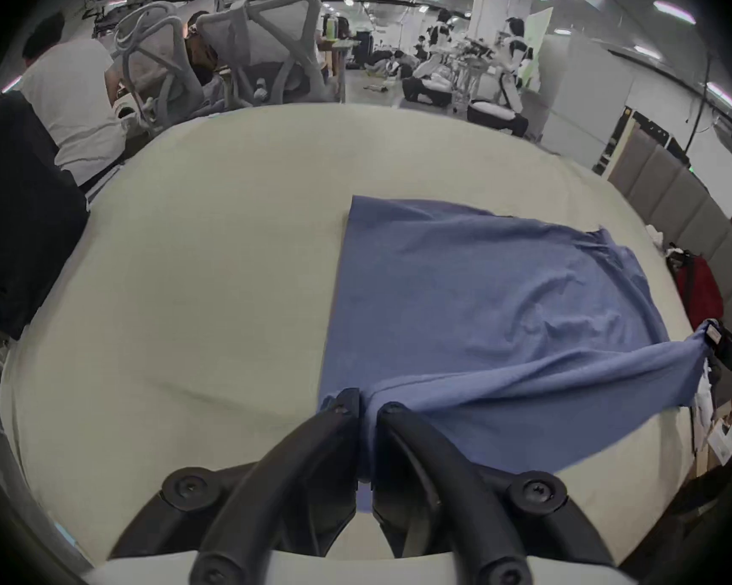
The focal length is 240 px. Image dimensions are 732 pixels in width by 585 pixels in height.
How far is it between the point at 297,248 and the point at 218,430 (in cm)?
19.5

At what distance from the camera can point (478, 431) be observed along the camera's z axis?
0.513 feet

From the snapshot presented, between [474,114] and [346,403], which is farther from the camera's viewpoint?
[474,114]

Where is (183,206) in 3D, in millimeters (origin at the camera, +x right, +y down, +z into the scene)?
(-288, -136, 296)

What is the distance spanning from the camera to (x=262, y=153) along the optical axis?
1.301ft

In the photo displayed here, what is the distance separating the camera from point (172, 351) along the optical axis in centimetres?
17.4

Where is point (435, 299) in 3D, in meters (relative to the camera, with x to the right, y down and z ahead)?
(0.067, 0.006, 0.227)

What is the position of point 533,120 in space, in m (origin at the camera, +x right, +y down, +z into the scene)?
(2.142, -2.180, 2.070)

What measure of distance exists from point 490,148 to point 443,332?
0.583 metres

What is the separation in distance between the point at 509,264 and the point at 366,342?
0.199 m

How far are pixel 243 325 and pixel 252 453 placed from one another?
109mm

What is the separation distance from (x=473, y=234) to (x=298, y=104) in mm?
757

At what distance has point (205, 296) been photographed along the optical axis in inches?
8.31

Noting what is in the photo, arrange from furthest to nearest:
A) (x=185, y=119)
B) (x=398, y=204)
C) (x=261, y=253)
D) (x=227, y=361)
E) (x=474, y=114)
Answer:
(x=474, y=114), (x=185, y=119), (x=398, y=204), (x=261, y=253), (x=227, y=361)

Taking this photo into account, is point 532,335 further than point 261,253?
No

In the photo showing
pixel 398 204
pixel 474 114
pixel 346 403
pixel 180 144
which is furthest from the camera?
pixel 474 114

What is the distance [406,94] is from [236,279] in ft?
12.019

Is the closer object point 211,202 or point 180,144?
point 211,202

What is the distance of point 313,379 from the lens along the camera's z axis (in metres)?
0.179

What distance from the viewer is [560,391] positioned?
0.172 metres

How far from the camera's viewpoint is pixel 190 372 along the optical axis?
0.547 ft

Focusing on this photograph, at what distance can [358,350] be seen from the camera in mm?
195

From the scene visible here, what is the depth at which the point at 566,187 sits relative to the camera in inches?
18.37
